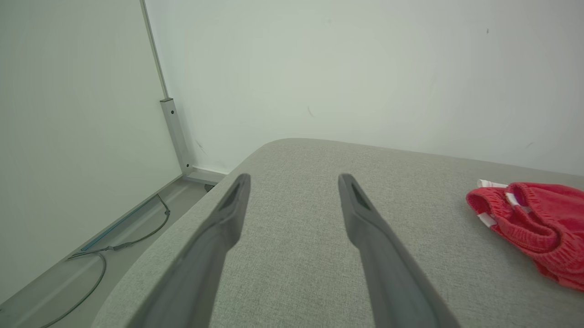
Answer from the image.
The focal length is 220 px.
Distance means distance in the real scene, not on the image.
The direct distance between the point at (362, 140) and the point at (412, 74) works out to 8 inches.
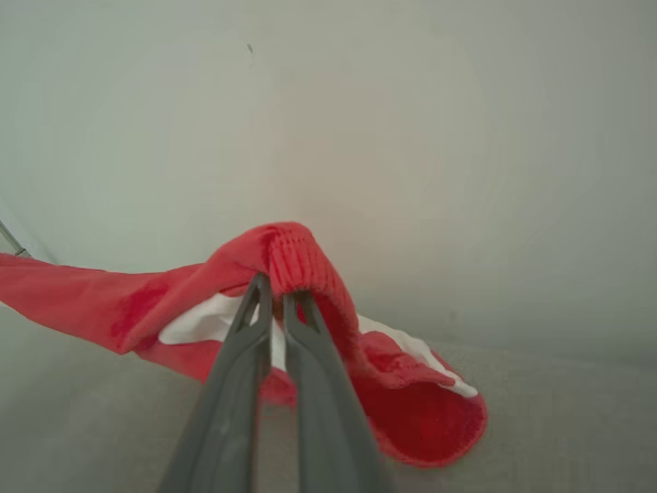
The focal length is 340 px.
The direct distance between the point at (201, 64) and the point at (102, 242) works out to 21 inches.
